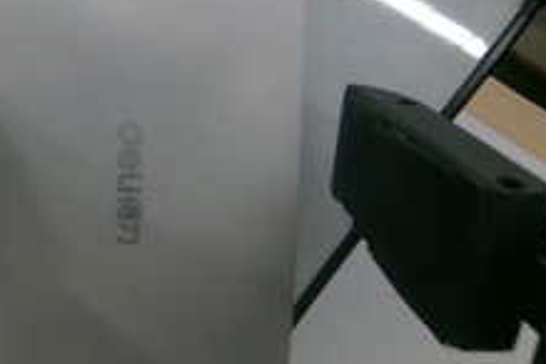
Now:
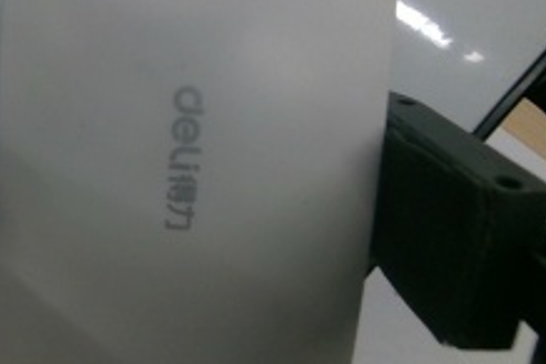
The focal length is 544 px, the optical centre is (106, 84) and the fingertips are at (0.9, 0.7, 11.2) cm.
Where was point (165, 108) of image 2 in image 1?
[111, 140]
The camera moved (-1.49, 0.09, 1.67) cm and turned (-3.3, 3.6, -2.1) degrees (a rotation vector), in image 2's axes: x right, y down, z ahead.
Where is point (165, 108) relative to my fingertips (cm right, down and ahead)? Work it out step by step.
Same point in image 1: (111, 140)
Lens distortion: small
Corrected for the turn = (111, 140) rotated by (3.3, -3.6, 2.1) degrees = (75, 108)
Shift in x = 75 - 165 = -90 px
Pixels from centre = 75 - 106 = -31 px
Depth = (focal length * move right - pixels from centre * move ahead) / shift = (544 * (-1.49) - (-31) * 1.67) / (-90) = (-810.56 - (-51.77)) / (-90) = -758.79 / (-90) = 8.4 cm
Right of the camera = (x - centre x) * depth / focal length = (165 - 106) * 8.4 / 544 = 0.9 cm
Down from the camera = (y - centre y) * depth / focal length = (108 - 84) * 8.4 / 544 = 0.4 cm
Offset = (right, down, depth) - fingertips = (0.9, 0.4, 8.4) - (0.9, 0.7, 11.2) = (0.0, -0.3, -2.8) cm
Between the fingers? maybe
